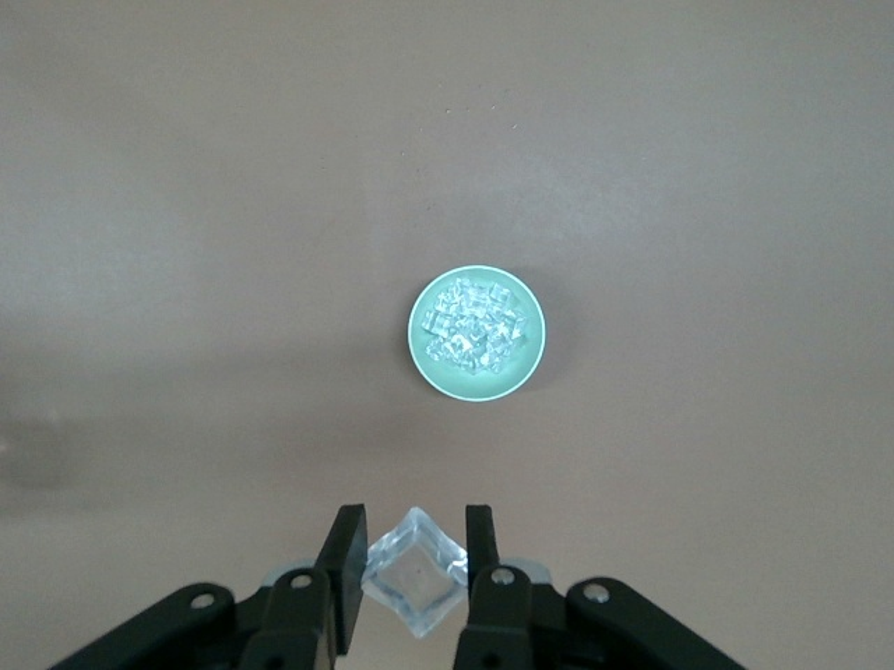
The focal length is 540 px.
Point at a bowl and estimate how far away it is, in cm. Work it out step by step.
Location: (454, 383)
Endpoints: (408, 333), (545, 333)
Size in the image = 545 − 408 = 137 px
Actual size ≈ 13.7 cm
Distance = focal length × actual size / size in the image = 540 × 13.7 / 137 = 54.0 cm
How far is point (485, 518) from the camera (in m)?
0.145
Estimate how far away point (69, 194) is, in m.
0.583
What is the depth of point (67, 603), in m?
0.650
